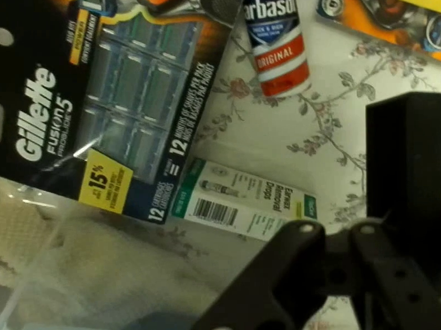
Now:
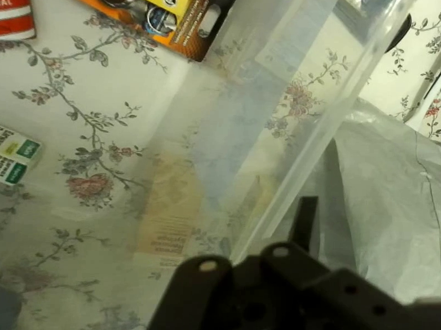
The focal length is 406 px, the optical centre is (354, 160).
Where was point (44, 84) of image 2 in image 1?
[314, 132]
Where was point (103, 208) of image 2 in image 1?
hidden
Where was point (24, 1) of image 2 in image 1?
[301, 47]
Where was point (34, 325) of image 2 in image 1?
out of view
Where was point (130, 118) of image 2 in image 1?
hidden
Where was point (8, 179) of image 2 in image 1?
hidden
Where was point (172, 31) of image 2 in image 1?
out of view
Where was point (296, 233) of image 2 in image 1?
on the gripper
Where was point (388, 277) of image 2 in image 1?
out of view
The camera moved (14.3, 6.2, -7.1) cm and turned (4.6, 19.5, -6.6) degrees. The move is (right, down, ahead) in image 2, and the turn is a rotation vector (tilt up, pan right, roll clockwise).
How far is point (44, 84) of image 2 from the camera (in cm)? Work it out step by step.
Match in image 1: (314, 132)
Lens distortion: small
Corrected for the turn = (314, 132) rotated by (-4.6, -19.5, 6.6) degrees = (166, 150)
Parallax in x = 166 - 44 = 122 px
Pixels from centre = 166 - 354 = -188 px
Depth = (focal length * move right - pixels from centre * move ahead) / parallax = (406 * 14.3 - (-188) * (-7.1)) / 122 = (5805.8 - 1334.8) / 122 = 4471 / 122 = 36.6 cm
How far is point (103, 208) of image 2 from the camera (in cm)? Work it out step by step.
Match in image 1: hidden, so can't triangulate
Depth by eye: about 42.6 cm
